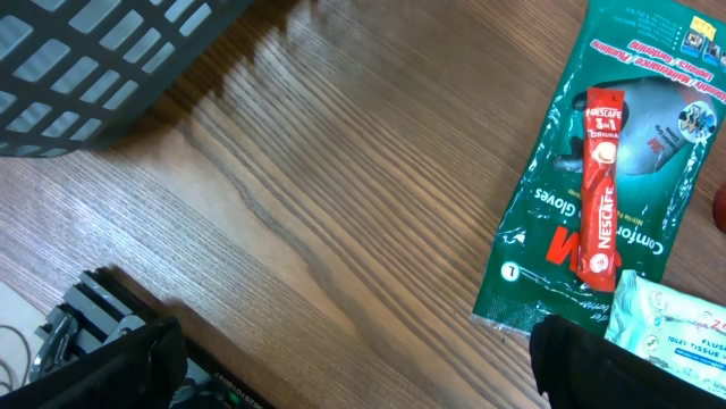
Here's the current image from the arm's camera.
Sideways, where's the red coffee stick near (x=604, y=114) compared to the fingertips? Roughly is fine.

185 millimeters to the right.

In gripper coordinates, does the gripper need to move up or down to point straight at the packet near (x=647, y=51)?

Up.

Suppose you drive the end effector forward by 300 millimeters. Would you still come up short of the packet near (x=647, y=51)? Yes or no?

No.

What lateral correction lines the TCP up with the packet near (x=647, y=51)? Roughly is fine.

222 millimeters to the right.

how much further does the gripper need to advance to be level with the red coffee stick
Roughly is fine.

214 millimeters.

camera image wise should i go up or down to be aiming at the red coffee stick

Up.

